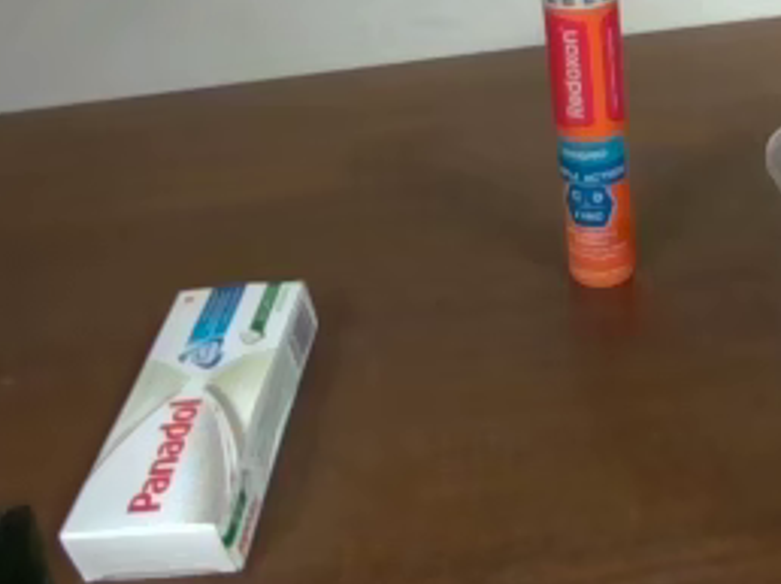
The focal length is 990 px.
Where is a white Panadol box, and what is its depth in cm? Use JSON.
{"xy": [164, 509], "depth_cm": 29.4}
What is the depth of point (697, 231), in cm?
43.4
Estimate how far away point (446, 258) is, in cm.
43.6
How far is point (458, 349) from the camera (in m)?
0.384
